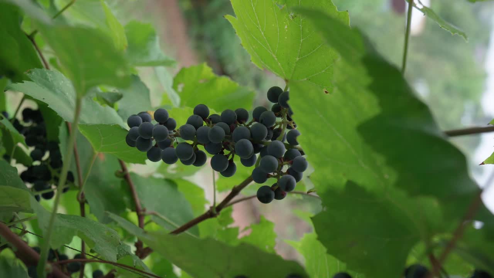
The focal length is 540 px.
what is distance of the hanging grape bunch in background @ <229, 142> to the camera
Estimated at 13.5 inches.

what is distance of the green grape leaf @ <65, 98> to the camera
Estimated at 14.8 inches.

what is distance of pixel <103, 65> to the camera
Estimated at 9.6 inches.

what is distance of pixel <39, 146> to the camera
Estimated at 18.3 inches.

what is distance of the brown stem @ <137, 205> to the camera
Estimated at 18.0 inches.

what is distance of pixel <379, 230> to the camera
Estimated at 10.9 inches.

